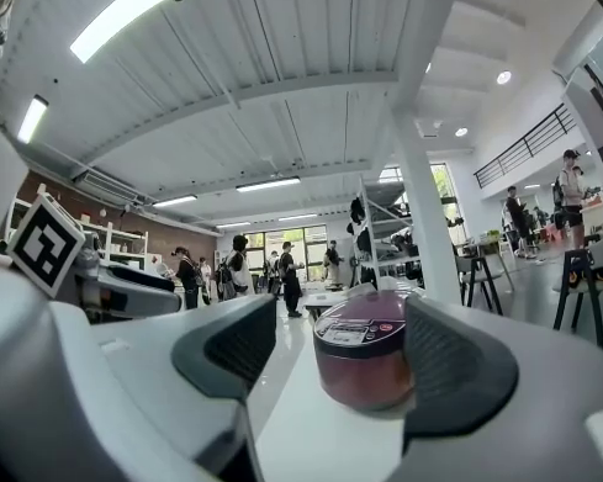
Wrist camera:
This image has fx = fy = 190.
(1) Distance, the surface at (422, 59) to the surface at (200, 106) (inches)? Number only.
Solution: 89.3
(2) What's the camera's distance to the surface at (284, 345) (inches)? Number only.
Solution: 101.2
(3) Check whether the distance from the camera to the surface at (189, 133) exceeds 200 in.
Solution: no
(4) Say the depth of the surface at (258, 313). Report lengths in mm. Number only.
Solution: 82
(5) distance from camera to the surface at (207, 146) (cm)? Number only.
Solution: 252.0
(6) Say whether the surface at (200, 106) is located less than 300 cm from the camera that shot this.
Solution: yes
